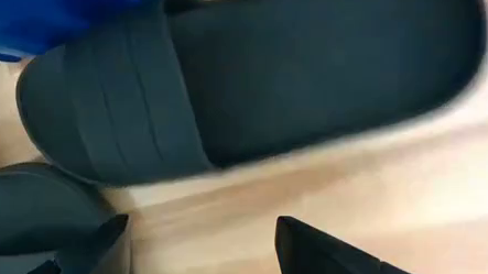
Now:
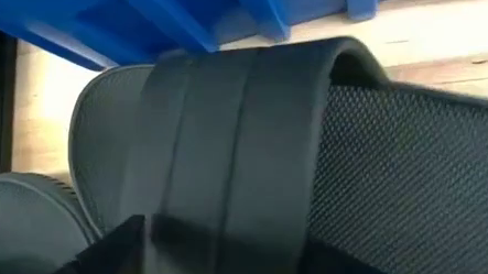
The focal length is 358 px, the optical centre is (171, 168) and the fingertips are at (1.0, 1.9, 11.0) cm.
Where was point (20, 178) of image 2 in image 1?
[9, 171]
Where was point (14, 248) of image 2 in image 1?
[25, 225]
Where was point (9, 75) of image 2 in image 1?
out of view
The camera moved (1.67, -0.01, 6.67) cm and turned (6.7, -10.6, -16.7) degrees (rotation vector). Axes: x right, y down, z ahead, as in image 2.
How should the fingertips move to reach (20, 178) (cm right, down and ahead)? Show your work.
Match in image 1: (9, 171)
Lens distortion: small
Corrected for the turn = (9, 171) rotated by (-6.7, 10.6, 16.7) degrees = (82, 176)
Shift in x = 82 - 20 = 62 px
Pixels from centre = 82 - 171 = -89 px
Depth = (focal length · move right - pixels from centre · move ahead) / shift = (358 · 1.67 - (-89) · 6.67) / 62 = (597.86 - (-593.63)) / 62 = 1191.49 / 62 = 19.2 cm
Right of the camera = (x - centre x) · depth / focal length = (20 - 171) · 19.2 / 358 = -8.1 cm
Down from the camera = (y - centre y) · depth / focal length = (178 - 168) · 19.2 / 358 = 0.5 cm
Offset = (right, down, depth) - fingertips = (-8.1, 0.5, 19.2) - (1.0, 1.9, 11.0) = (-9.1, -1.4, 8.2) cm
Is that point where the fingertips would close? no
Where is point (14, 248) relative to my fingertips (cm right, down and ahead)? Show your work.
Match in image 1: (25, 225)
Lens distortion: small
Corrected for the turn = (25, 225) rotated by (-6.7, 10.6, 16.7) degrees = (79, 230)
Shift in x = 79 - 14 = 65 px
Pixels from centre = 79 - 171 = -92 px
Depth = (focal length · move right - pixels from centre · move ahead) / shift = (358 · 1.67 - (-92) · 6.67) / 65 = (597.86 - (-613.64)) / 65 = 1211.5 / 65 = 18.6 cm
Right of the camera = (x - centre x) · depth / focal length = (14 - 171) · 18.6 / 358 = -8.2 cm
Down from the camera = (y - centre y) · depth / focal length = (248 - 168) · 18.6 / 358 = 4.2 cm
Offset = (right, down, depth) - fingertips = (-8.2, 4.2, 18.6) - (1.0, 1.9, 11.0) = (-9.2, 2.3, 7.6) cm
Is that point where the fingertips would close? no
